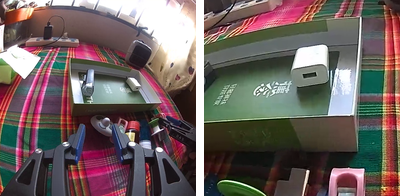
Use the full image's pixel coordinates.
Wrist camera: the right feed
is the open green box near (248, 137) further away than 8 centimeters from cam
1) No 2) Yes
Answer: 2
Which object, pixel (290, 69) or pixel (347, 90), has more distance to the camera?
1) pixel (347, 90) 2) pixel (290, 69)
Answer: 2
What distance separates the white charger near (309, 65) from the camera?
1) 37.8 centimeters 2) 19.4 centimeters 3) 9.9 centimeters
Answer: 2
